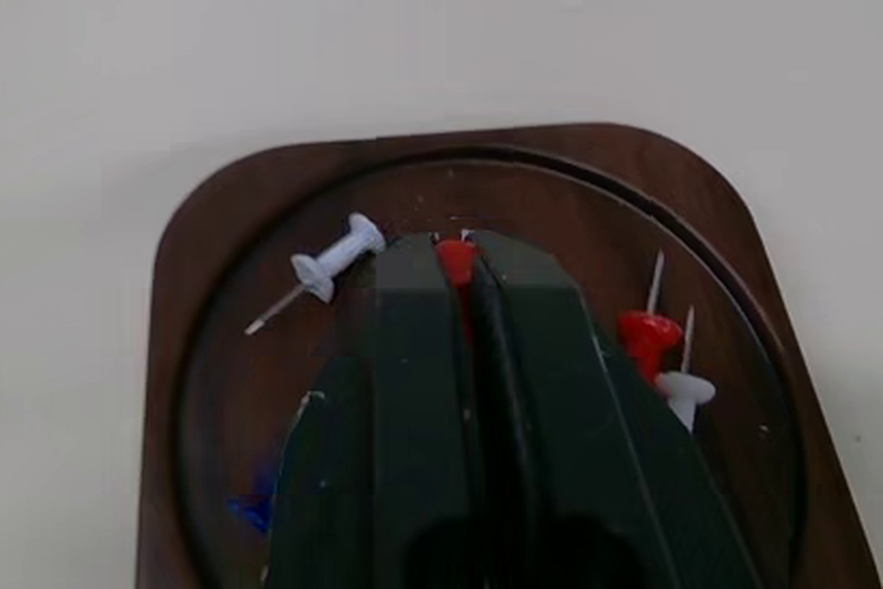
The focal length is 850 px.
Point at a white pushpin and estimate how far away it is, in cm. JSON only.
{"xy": [316, 271], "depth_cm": 12.4}
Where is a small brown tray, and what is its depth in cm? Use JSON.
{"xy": [598, 194], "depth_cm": 13.2}
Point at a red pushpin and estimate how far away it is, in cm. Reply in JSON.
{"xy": [649, 334], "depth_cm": 11.6}
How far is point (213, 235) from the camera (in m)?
0.127
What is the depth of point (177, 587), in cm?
10.4
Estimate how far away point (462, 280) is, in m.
0.091
